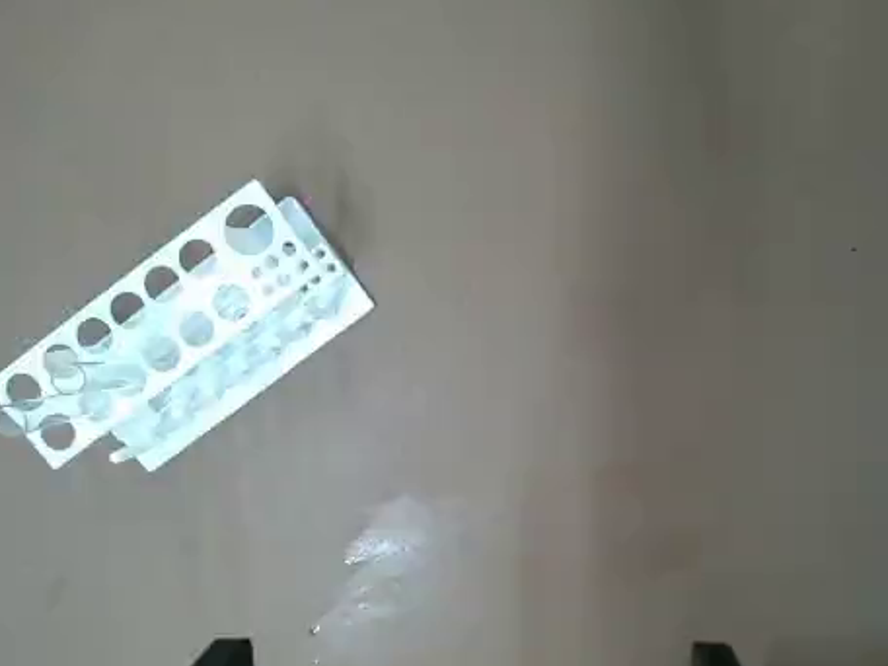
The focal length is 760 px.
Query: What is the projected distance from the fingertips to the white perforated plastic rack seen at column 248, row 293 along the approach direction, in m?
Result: approximately 0.326 m
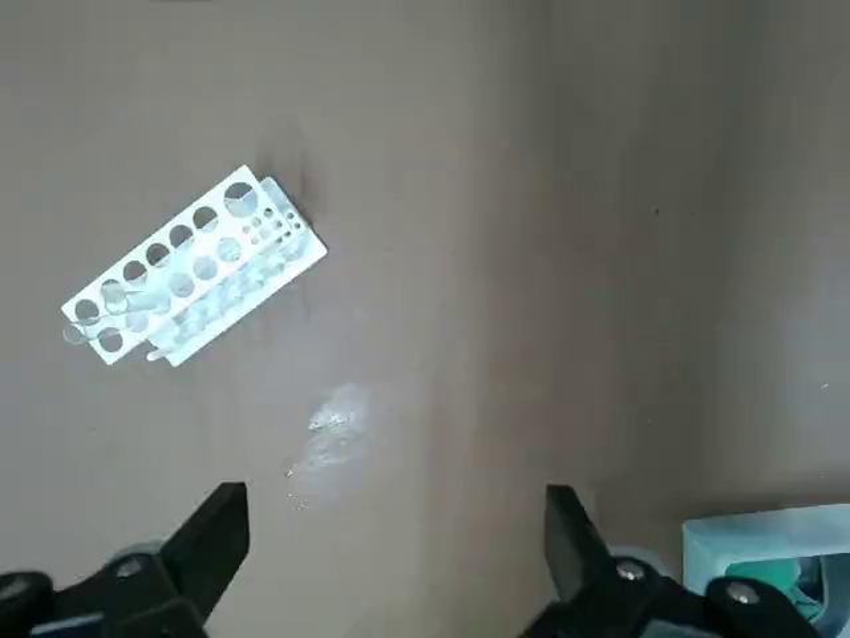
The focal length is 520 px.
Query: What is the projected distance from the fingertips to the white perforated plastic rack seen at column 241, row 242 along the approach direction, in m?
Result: approximately 0.322 m
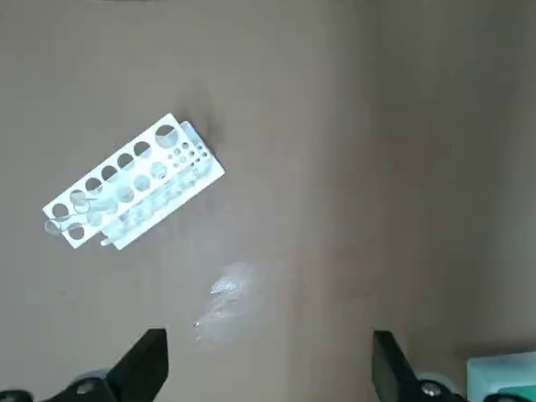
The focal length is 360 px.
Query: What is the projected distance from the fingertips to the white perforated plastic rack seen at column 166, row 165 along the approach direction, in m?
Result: approximately 0.327 m
